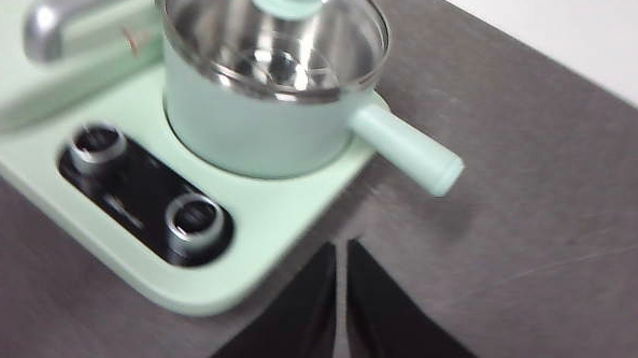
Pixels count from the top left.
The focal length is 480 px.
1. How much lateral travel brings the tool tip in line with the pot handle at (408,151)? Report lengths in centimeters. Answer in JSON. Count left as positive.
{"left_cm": -4.6}
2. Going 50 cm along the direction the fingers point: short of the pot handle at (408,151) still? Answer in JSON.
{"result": false}
